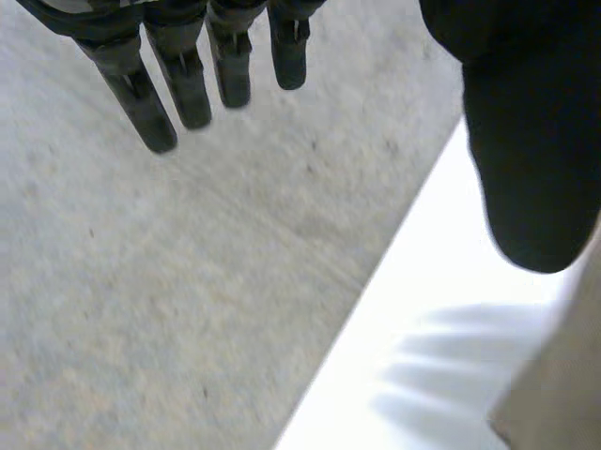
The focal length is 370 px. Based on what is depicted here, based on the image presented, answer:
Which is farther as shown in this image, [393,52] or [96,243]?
[393,52]

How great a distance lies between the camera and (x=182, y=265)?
0.447 meters

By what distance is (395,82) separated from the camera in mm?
598

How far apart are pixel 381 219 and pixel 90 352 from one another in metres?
0.397

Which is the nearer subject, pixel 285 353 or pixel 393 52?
pixel 285 353

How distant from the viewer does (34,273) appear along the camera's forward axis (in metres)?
0.407

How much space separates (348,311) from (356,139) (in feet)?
0.833

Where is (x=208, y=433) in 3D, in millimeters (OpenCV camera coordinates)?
(-104, 229, 407)

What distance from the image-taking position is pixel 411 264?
1.336ft

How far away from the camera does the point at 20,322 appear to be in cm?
39.2

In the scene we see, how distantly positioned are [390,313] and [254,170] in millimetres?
259

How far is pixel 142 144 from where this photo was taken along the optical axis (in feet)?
1.555

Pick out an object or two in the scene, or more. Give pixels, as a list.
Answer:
- tan cloth [563, 376]

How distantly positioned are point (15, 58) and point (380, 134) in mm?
498

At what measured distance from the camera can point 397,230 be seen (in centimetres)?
52.9

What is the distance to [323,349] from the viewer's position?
0.461 meters

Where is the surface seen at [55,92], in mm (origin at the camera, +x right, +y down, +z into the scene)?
(-311, -173, 463)

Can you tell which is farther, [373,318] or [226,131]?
[226,131]
